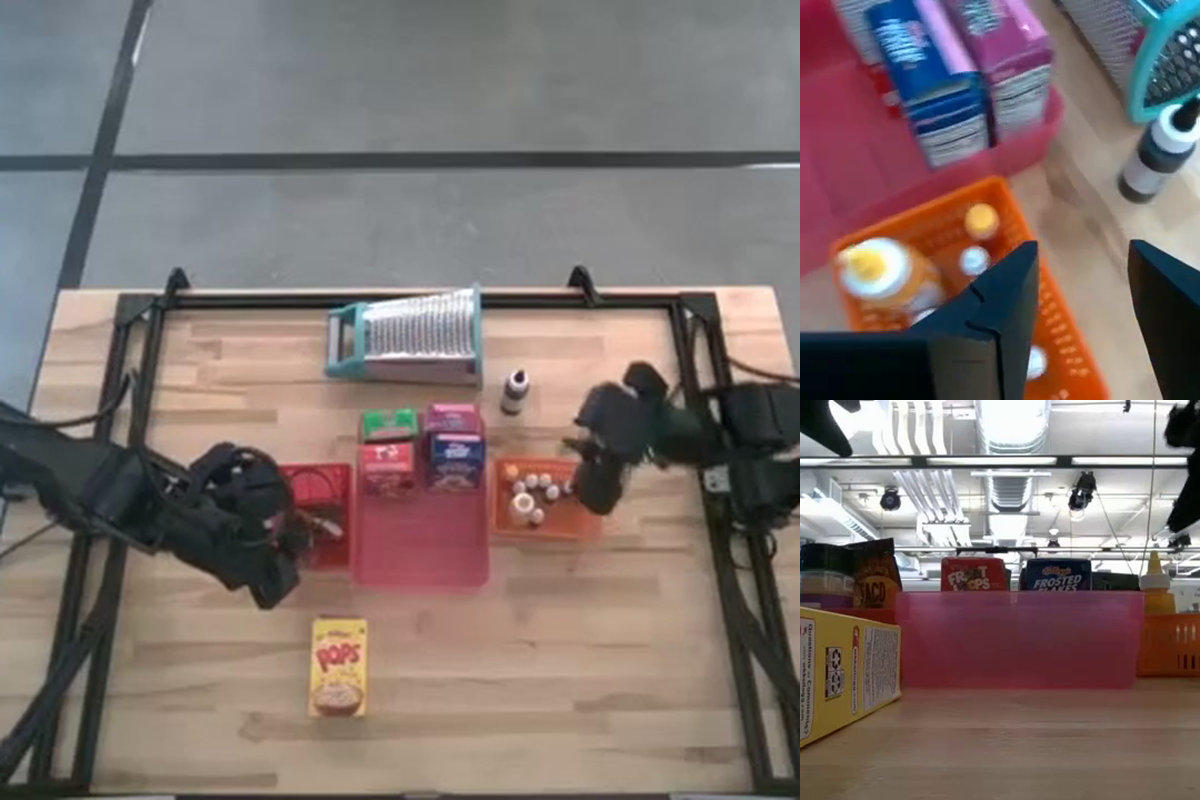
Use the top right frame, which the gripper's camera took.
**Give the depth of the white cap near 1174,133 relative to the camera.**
20.1 centimeters.

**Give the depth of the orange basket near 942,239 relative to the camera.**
26.9 centimeters.

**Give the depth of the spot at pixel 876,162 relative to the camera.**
31.3 centimeters.

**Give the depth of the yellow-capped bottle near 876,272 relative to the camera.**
17.5 centimeters.

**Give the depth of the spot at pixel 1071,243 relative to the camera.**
27.8 centimeters.

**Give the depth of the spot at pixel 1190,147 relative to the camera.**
20.5 centimeters.

